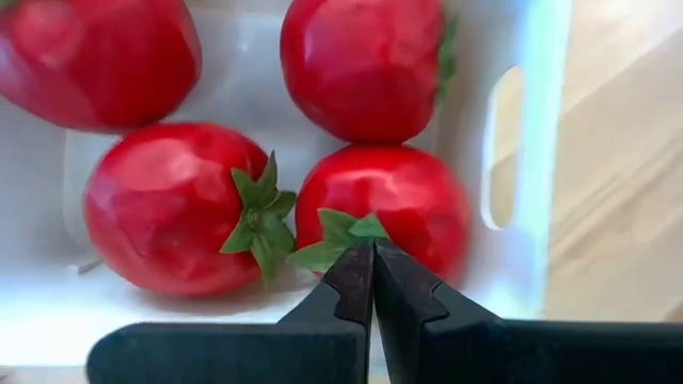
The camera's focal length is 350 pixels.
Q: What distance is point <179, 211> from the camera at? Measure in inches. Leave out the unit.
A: 4.6
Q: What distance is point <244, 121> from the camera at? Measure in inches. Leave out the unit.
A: 6.6
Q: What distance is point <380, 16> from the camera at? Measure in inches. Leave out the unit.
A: 4.3
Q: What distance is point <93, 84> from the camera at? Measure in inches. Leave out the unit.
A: 4.6
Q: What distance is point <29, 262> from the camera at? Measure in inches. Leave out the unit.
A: 5.7
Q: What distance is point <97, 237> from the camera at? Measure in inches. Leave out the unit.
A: 4.9
